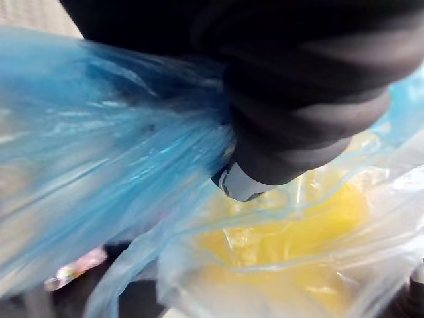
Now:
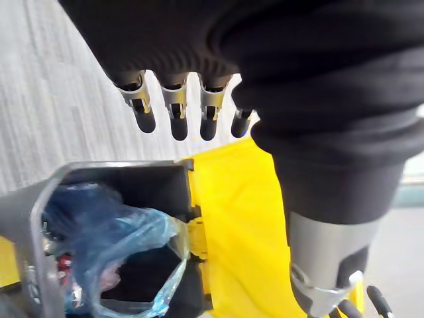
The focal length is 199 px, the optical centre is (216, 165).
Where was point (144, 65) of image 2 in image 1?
on the gripper
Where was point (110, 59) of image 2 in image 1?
on the gripper
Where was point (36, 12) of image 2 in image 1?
out of view
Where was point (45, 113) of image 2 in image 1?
out of view
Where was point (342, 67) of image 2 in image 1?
on the gripper
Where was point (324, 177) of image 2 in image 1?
on the gripper
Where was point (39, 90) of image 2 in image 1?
out of view
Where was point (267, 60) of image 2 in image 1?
on the gripper
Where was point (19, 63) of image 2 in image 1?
out of view
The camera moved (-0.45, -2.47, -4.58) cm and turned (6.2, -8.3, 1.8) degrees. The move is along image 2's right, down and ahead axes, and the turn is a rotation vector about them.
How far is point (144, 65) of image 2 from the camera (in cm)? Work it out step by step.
Same point in image 1: it moves with the camera, so can't triangulate
Estimated depth ≈ 8.0 cm
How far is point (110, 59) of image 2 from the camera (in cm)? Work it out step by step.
Same point in image 1: it moves with the camera, so can't triangulate
Estimated depth ≈ 8.0 cm
